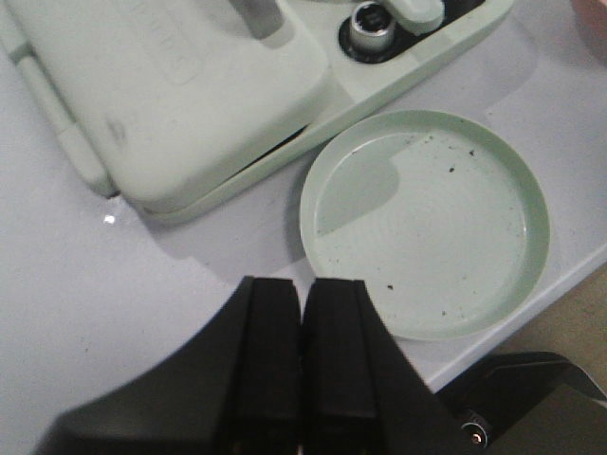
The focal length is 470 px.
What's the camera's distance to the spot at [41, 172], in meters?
0.404 m
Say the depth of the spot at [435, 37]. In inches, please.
14.1 in
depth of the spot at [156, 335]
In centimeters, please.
35.6 cm
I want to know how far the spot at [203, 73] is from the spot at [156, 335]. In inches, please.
7.7 in
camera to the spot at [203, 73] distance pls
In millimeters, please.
298 mm
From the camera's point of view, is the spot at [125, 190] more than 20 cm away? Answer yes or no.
yes
